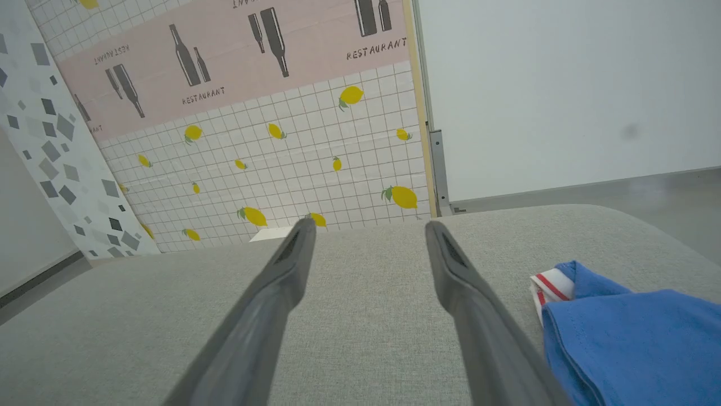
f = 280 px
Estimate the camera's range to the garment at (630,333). 170 millimetres
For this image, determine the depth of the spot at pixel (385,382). 216 millimetres
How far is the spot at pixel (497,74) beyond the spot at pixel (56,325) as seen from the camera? 517 millimetres
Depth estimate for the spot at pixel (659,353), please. 156 millimetres
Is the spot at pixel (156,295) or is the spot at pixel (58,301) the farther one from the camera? the spot at pixel (58,301)
